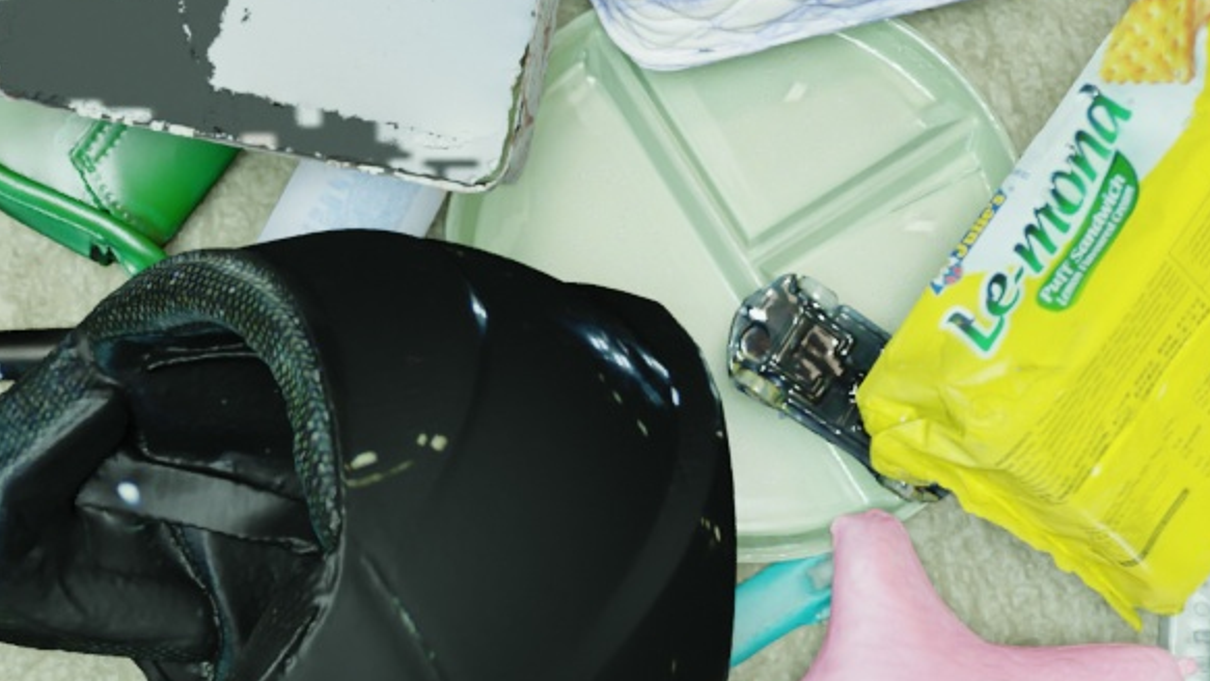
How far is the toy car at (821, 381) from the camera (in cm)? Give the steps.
Edges: (727, 349), (942, 493)
Actual size ~ 9.5 cm
Size in the image = sqrt((942 - 727)**2 + (493 - 349)**2) = 259 px
Focal length ~ 1900 px
Distance = focal length * actual size / size in the image = 1900 * 9.5 / 259 = 69.7 cm
